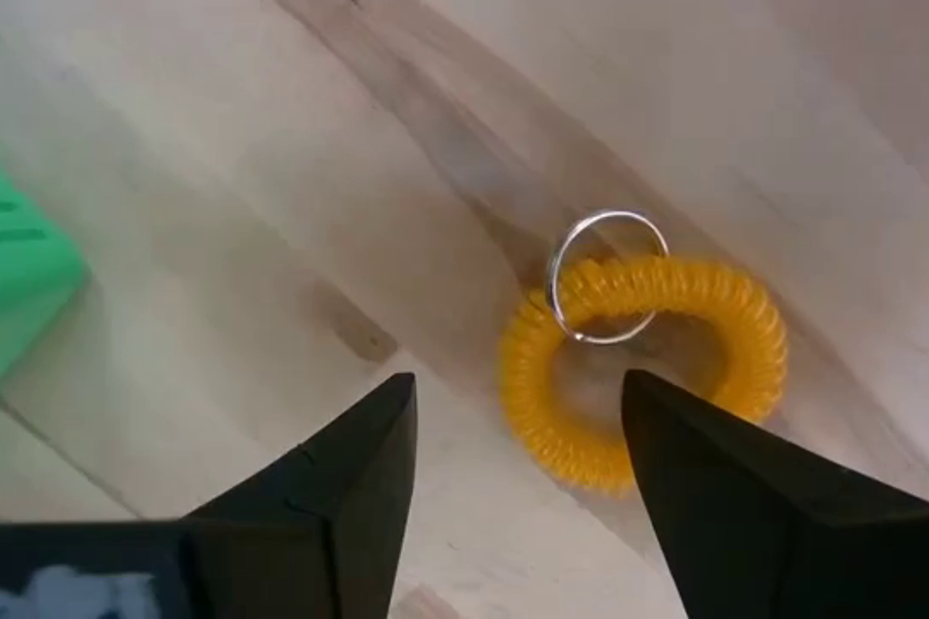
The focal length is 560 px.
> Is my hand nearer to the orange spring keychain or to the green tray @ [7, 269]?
orange spring keychain
